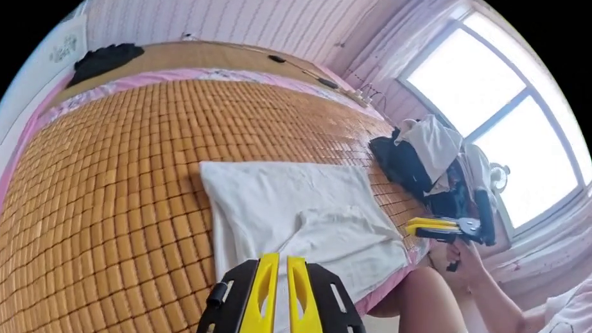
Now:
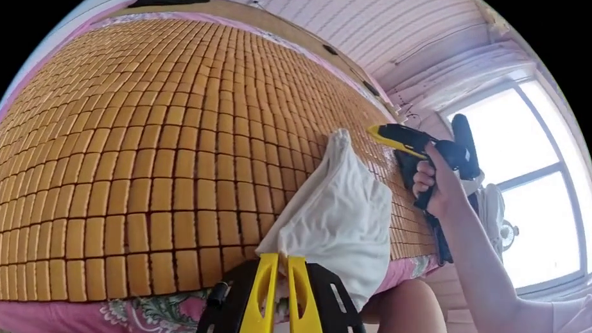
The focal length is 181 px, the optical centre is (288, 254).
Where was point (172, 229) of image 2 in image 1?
hidden
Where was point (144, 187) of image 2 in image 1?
[190, 301]
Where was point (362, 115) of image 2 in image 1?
[330, 124]
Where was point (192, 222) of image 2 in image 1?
hidden
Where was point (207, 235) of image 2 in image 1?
hidden
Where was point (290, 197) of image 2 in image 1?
hidden
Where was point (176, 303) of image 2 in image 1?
out of view
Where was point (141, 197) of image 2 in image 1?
[191, 309]
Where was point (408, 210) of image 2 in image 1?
[399, 203]
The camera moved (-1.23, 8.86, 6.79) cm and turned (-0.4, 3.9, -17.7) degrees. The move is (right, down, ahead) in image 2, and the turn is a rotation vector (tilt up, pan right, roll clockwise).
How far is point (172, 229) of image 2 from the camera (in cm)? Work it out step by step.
Match in image 1: hidden, so can't triangulate
Depth ≈ 16.2 cm
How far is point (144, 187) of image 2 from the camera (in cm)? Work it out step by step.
Match in image 1: (190, 301)
Lens distortion: too large to triangulate
Depth ≈ 15.0 cm
